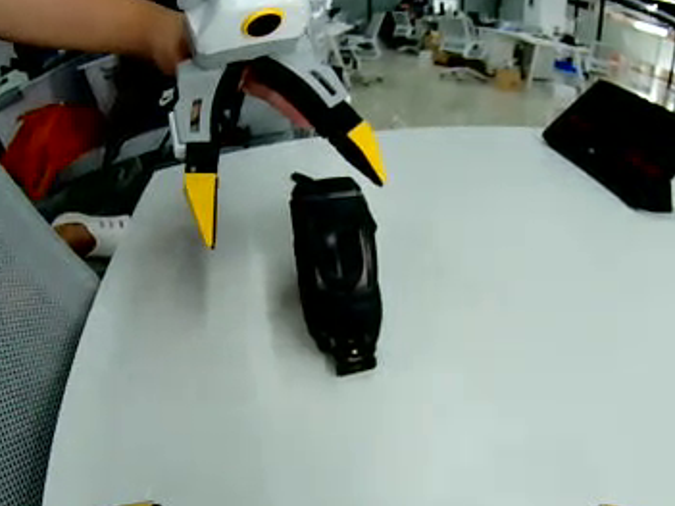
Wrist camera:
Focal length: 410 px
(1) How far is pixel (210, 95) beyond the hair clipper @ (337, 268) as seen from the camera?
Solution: Roughly 43 mm.
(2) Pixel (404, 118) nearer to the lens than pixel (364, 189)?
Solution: No
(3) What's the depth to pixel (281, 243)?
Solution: Maybe 343 mm.
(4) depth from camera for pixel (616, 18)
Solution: Looks like 3872 mm.
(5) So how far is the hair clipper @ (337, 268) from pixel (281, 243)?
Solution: The distance is about 139 mm.
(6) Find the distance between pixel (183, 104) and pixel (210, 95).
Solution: I get 20 mm.
